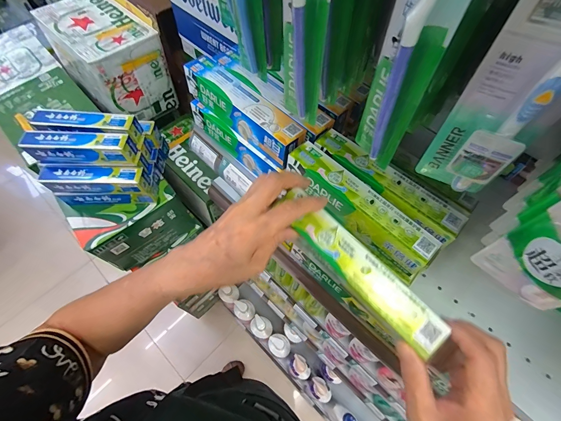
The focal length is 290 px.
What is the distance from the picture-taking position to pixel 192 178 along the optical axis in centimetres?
73.9

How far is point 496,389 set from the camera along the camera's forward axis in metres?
0.207

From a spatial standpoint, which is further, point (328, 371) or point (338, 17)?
point (328, 371)

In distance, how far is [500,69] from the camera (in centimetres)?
17.0

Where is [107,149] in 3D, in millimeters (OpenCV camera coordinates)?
(-306, -108, 509)

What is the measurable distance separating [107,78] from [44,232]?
1536 millimetres

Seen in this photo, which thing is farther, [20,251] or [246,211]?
[20,251]

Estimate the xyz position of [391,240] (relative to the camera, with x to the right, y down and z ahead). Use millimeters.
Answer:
(112, 30, 291)

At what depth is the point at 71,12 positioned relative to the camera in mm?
715

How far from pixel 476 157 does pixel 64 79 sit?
3.239 ft

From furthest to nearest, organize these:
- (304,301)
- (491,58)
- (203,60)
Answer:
(304,301) → (203,60) → (491,58)

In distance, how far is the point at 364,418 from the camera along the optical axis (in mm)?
1194

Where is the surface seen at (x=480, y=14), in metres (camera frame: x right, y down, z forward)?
(0.126, -0.124, 0.182)

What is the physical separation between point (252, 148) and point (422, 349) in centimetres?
30.2

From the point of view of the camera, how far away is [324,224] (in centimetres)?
27.2

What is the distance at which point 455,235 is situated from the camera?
0.291m

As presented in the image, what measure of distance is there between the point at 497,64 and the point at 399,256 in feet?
0.600

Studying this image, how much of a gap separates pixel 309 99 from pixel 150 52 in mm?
618

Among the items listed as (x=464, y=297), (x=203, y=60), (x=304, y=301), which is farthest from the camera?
(x=304, y=301)

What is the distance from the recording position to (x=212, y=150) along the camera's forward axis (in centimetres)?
45.8

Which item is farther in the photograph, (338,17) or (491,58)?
(338,17)

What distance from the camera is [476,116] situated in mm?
198

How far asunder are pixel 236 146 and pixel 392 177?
21.6 cm
